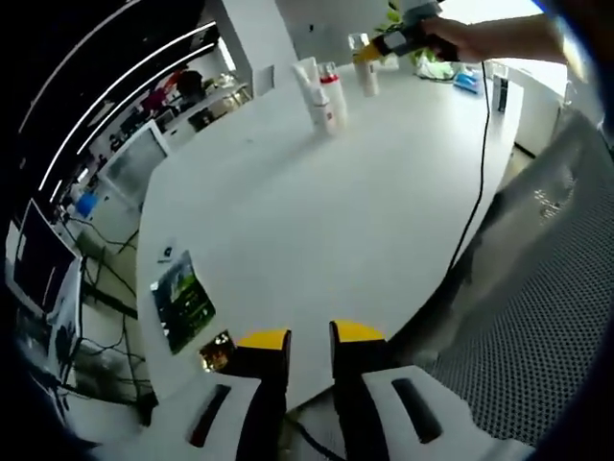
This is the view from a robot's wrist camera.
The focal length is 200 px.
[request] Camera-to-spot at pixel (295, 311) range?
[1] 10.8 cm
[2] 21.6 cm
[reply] 2
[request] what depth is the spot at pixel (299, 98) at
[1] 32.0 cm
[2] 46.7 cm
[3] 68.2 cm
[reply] 3
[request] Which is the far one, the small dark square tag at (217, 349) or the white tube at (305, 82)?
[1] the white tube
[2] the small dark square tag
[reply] 1
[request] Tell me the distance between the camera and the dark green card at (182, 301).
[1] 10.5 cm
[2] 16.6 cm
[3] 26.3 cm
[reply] 3
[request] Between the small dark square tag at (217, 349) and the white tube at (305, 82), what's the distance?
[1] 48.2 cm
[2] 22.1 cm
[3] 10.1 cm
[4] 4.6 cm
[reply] 1
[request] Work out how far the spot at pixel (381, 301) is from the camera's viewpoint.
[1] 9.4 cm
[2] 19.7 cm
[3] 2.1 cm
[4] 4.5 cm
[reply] 2
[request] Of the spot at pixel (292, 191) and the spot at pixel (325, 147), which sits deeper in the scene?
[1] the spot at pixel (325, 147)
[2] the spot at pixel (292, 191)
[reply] 1
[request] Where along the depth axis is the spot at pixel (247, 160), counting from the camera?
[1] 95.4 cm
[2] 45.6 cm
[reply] 2
